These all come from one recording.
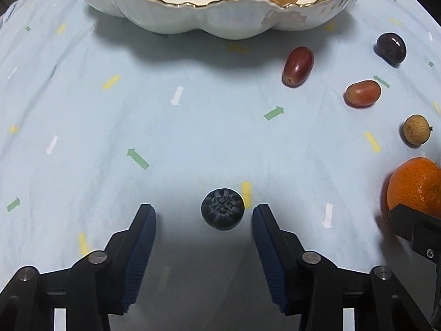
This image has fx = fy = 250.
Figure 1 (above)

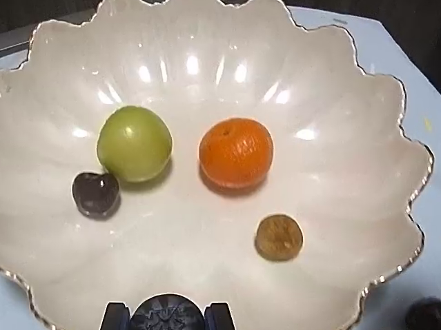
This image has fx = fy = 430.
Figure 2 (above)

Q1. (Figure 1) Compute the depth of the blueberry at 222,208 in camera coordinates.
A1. approx. 12.5 centimetres

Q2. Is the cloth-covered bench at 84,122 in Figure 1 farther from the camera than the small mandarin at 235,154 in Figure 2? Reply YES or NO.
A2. NO

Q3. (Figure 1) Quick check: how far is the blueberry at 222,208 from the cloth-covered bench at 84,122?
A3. approx. 11.0 centimetres

